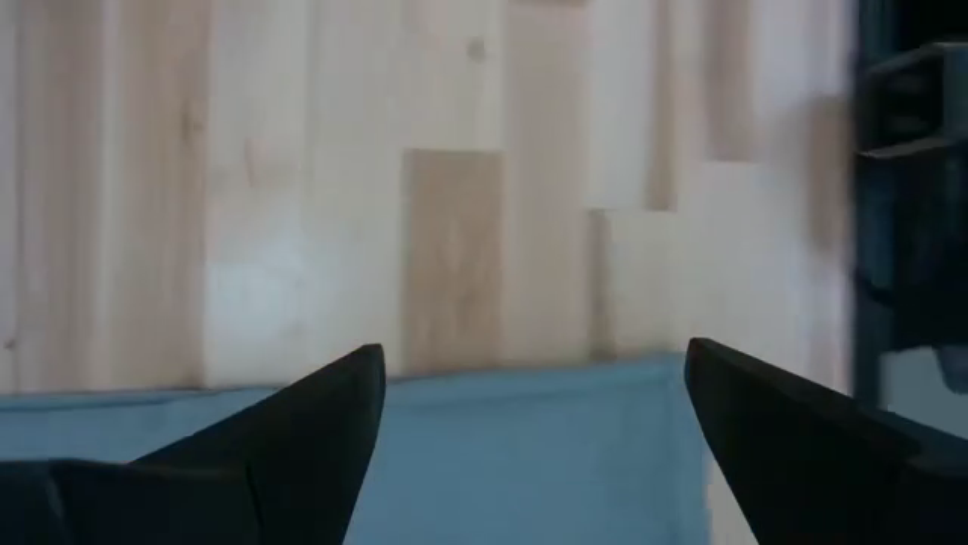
> Does the TCP fall short of the grey cloth at [456, 456] after 20 cm along its heading? Return a boolean.
False
> For a straight-on approach to the grey cloth at [456, 456], what lateral and vertical repositioning does the gripper need first? In centimeters, please. A rough figure will do.
3 cm to the left and 9 cm down, then it's aligned.
